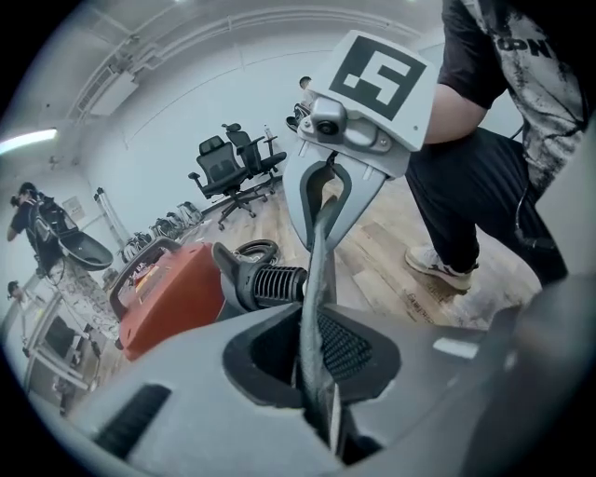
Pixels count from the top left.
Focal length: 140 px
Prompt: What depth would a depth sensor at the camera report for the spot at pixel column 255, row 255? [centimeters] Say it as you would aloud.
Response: eighty centimetres

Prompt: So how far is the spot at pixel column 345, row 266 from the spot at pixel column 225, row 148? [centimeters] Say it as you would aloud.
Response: two hundred one centimetres

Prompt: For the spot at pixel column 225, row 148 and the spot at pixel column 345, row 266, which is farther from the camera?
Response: the spot at pixel column 225, row 148

